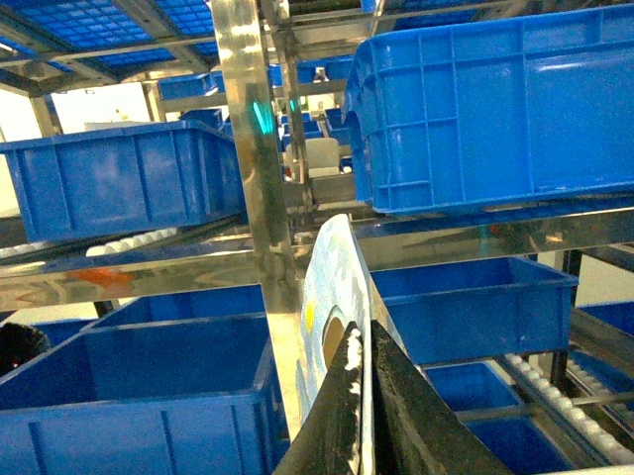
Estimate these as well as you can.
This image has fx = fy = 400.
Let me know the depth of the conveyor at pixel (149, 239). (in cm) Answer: 56.7 centimeters
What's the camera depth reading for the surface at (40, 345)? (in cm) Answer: 108.6 centimeters
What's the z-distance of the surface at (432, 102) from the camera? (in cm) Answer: 36.5 centimeters
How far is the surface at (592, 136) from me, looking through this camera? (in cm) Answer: 37.4 centimeters
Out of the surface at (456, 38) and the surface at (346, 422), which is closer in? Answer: the surface at (346, 422)
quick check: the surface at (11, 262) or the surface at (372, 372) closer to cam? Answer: the surface at (372, 372)
